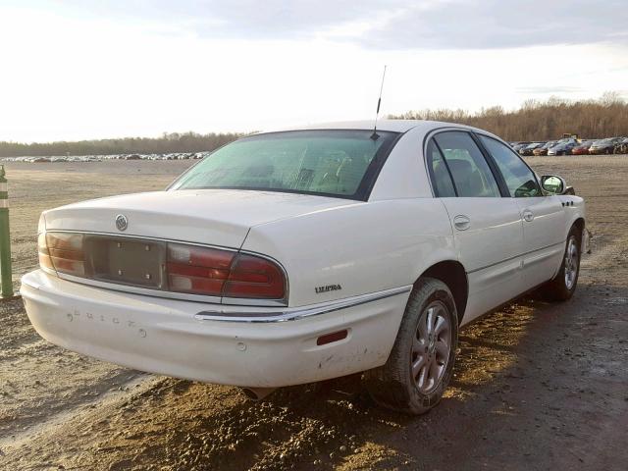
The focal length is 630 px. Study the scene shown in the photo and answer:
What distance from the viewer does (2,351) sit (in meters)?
4.30

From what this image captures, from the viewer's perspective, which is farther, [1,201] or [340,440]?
[1,201]

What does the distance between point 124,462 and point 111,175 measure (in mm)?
41665

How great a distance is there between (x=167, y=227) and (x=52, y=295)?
752mm

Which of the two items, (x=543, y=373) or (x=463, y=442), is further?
(x=543, y=373)

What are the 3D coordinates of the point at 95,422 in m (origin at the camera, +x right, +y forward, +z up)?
(-1.15, 3.29, -0.98)

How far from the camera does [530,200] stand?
4.72 m

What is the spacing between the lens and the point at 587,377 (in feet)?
12.8

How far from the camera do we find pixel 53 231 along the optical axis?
122 inches

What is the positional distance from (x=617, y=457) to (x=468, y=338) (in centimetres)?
190

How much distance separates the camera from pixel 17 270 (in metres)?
7.06

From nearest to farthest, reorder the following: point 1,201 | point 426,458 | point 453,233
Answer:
point 426,458 < point 453,233 < point 1,201

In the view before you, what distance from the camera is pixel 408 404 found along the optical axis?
318cm

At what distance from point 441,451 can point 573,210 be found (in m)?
3.48

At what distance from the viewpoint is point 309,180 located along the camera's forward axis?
3.39 m

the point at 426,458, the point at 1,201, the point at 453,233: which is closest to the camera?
the point at 426,458

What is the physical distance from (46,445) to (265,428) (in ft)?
3.47

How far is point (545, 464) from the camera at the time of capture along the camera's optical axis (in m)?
2.82

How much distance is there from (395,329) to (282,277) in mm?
786

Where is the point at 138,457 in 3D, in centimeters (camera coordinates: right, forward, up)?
(-81, 288, -102)

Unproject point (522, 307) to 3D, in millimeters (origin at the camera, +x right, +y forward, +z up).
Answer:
(1890, 5668, -654)

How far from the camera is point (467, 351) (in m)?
4.41
